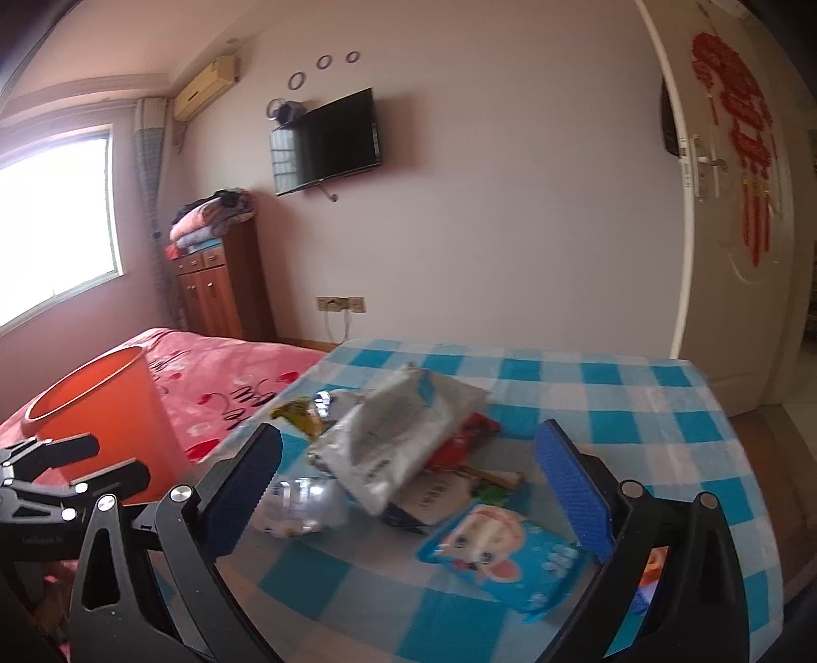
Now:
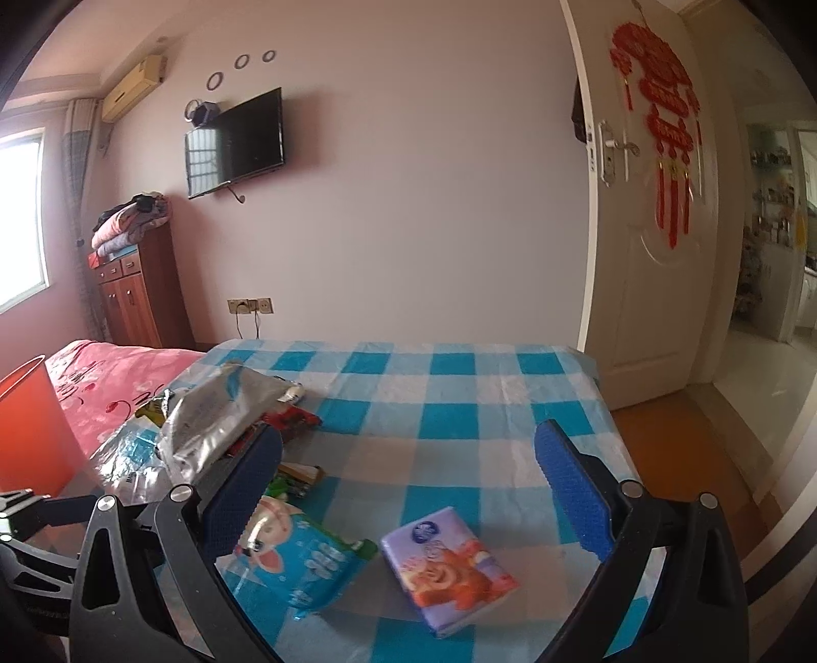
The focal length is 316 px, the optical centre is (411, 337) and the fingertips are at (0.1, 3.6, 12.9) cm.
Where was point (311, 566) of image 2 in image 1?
[549, 568]
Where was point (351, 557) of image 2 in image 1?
[581, 554]
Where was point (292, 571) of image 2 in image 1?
[530, 577]
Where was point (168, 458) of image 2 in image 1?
[341, 469]
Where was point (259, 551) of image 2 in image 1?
[488, 563]
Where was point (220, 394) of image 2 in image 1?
[413, 399]
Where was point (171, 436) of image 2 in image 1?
[346, 444]
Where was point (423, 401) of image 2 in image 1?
[587, 408]
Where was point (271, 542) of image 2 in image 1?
[503, 552]
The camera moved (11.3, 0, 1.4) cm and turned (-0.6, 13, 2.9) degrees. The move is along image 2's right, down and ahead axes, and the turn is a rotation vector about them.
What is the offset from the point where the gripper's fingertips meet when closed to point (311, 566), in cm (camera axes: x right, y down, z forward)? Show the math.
Same point in image 1: (549, 568)
Lens distortion: too large to triangulate
Estimated depth ≈ 13.8 cm
Right of the camera ≈ -5.7 cm
Down from the camera ≈ 13.1 cm
From the fingertips = (right, down, depth) - fingertips = (-5.7, 13.1, 13.8) - (0.1, 3.6, 12.9) = (-5.8, 9.5, 0.9) cm
Between the fingers? no
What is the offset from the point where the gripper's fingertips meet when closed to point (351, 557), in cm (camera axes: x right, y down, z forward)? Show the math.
Same point in image 1: (581, 554)
Lens distortion: too large to triangulate
Estimated depth ≈ 14.8 cm
Right of the camera ≈ -3.5 cm
Down from the camera ≈ 12.8 cm
From the fingertips = (right, down, depth) - fingertips = (-3.5, 12.8, 14.8) - (0.1, 3.6, 12.9) = (-3.6, 9.2, 1.9) cm
Between the fingers? no
